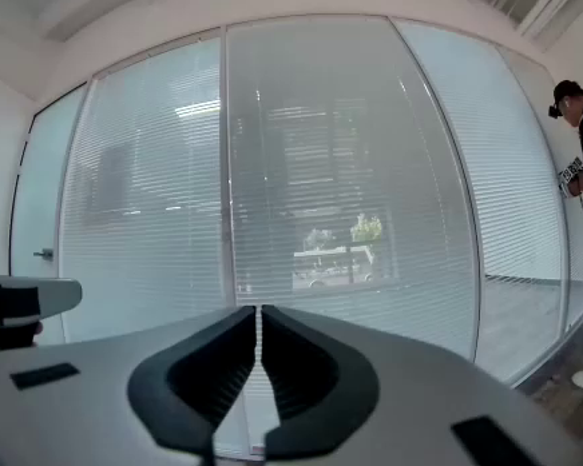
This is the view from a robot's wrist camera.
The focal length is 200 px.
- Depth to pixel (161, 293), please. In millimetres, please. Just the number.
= 792
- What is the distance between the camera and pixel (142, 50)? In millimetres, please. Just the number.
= 899
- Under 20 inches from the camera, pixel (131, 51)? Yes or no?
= No
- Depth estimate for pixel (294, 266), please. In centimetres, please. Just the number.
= 84.1
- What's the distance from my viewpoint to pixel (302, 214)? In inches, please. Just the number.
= 34.0
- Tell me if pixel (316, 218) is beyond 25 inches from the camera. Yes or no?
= Yes
